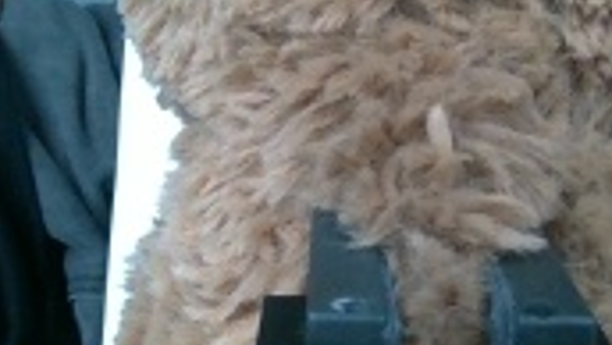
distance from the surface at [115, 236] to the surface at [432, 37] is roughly 18.5 cm
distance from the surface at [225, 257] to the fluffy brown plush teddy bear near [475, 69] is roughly 4.1 cm
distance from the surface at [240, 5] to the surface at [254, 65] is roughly 0.8 cm
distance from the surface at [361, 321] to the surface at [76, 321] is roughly 30.7 cm
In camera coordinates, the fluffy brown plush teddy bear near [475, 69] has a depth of 9.8 cm.
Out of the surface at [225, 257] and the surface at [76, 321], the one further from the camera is the surface at [76, 321].
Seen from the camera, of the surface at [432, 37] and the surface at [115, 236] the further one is the surface at [115, 236].
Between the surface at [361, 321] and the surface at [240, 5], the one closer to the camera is the surface at [361, 321].
